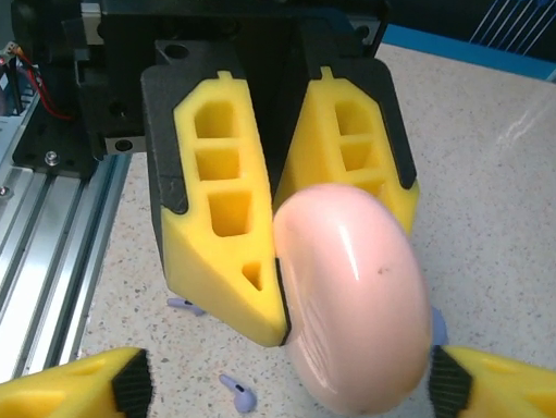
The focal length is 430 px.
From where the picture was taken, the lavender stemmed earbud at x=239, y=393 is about 32 centimetres away.
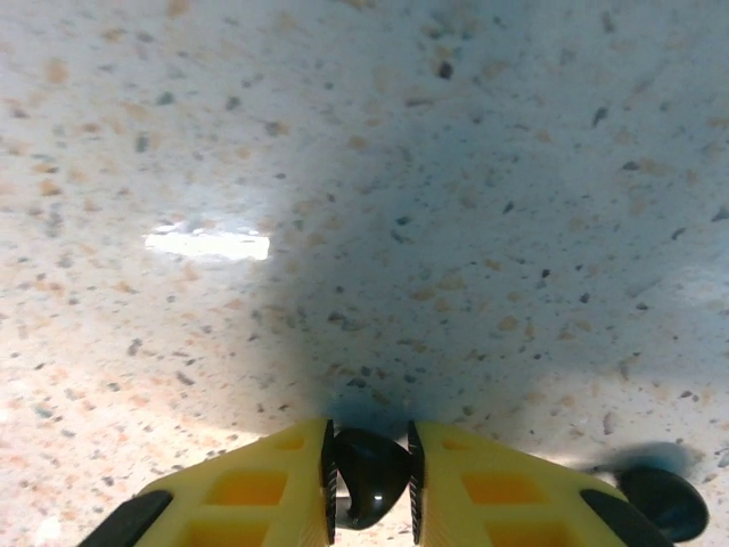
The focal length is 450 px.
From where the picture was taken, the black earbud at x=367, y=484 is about 8 centimetres away.
